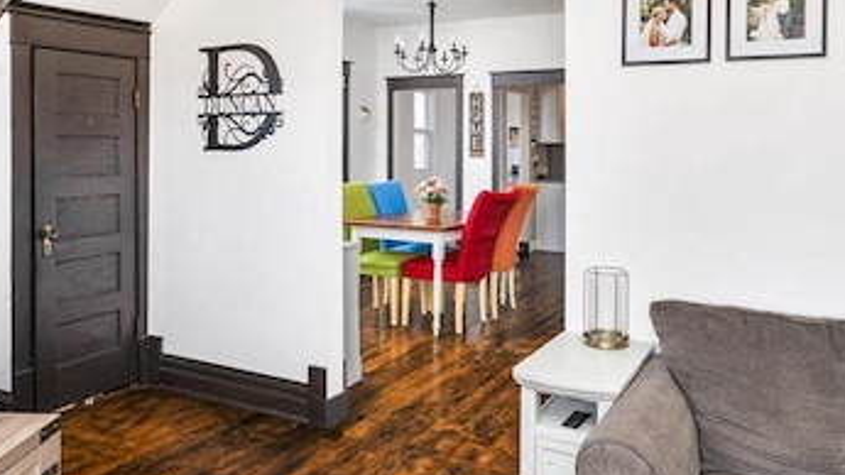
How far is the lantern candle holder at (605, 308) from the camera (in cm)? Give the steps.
Edges: (605, 266), (605, 350)
Actual span ~ 32.2 cm
Span in the image = 350 - 266 = 84 px
Focal length ~ 720 px
Distance = focal length * actual span / span in the image = 720 * 32.2 / 84 = 276.0 cm
